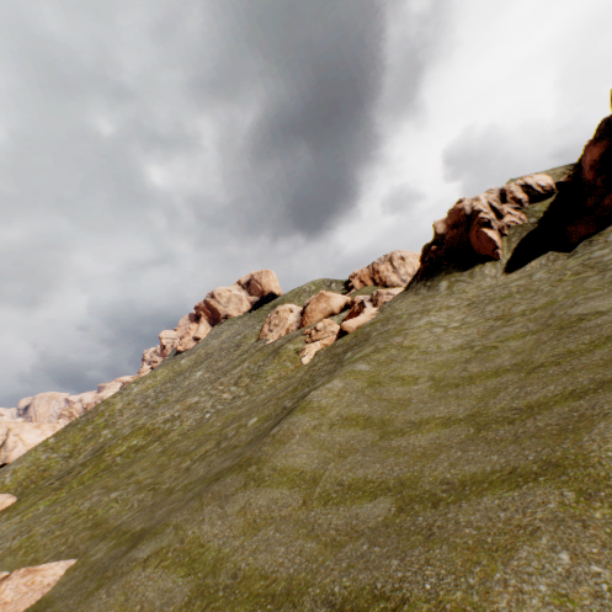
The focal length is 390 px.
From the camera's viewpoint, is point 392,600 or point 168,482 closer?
point 392,600

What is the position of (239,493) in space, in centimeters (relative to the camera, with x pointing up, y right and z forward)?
(-542, -192, 1081)

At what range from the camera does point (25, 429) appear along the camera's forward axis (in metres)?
74.4

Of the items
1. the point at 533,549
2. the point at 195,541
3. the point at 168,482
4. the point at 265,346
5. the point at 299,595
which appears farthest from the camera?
the point at 265,346

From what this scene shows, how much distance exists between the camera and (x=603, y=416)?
20.7 ft

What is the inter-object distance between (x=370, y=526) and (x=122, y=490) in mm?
22667

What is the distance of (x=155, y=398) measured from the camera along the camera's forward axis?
71.8 metres

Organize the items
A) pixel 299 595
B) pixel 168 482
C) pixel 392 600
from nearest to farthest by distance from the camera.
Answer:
pixel 392 600, pixel 299 595, pixel 168 482

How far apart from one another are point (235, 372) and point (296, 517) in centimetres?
5028

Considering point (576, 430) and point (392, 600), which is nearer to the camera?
point (392, 600)

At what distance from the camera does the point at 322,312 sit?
6642 cm

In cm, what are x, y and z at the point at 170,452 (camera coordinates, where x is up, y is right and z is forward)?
(-1119, -1027, 2853)

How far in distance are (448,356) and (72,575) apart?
16.1m

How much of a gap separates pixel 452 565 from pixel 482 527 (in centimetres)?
76

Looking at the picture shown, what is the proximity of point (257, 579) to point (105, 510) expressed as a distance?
19534 mm

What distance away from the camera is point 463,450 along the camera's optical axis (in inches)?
318

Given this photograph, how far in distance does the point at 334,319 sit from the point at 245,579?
184 feet

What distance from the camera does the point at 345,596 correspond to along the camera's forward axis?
191 inches

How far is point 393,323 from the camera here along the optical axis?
2521cm

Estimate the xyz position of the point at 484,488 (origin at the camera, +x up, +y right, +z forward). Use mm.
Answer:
(-2888, 2795, 6037)

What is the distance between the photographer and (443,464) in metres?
7.76

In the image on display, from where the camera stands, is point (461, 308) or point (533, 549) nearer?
point (533, 549)

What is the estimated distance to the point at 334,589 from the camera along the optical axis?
17.0 feet
